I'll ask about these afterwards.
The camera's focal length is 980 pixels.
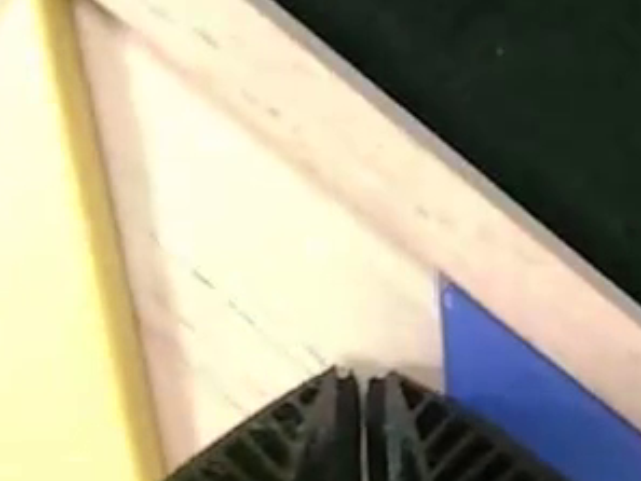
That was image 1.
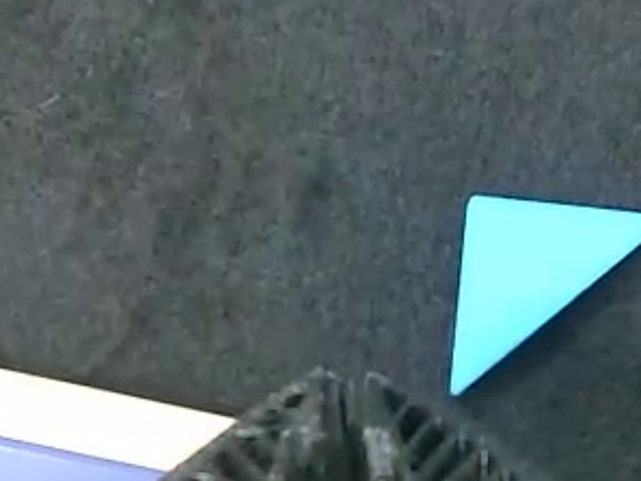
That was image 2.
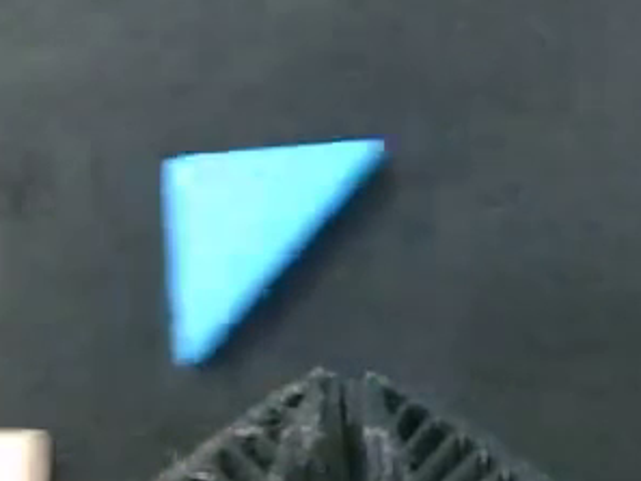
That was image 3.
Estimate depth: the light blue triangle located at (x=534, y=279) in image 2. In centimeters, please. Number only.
16.2

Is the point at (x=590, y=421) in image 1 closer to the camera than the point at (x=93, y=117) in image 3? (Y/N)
Y

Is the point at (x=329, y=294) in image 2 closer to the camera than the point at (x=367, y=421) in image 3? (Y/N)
N

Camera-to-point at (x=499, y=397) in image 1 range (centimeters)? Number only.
11.8

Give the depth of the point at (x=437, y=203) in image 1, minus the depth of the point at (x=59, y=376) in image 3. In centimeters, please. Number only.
-6.1

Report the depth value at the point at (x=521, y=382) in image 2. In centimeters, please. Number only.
16.9

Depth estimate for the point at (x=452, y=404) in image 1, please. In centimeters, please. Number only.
11.3

